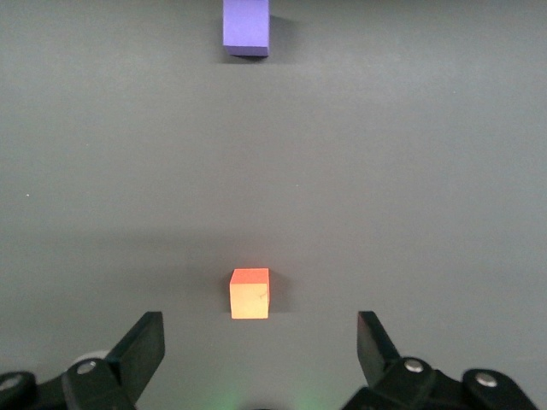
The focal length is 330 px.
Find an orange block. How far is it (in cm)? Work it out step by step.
Position in the image: (249, 293)
Edge pixels: (249, 268), (249, 319)
Span in pixels = 319 - 268 = 51 px
Real span ~ 8.3 cm
Distance = focal length * real span / span in pixels = 330 * 8.3 / 51 = 53.7 cm
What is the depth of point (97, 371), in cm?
10.6
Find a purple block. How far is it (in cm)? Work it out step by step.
Position in the image: (246, 26)
Edge pixels: (222, 28), (269, 28)
Span in pixels = 269 - 222 = 47 px
Real span ~ 6.4 cm
Distance = focal length * real span / span in pixels = 330 * 6.4 / 47 = 44.9 cm
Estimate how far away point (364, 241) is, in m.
0.569
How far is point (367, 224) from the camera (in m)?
0.563
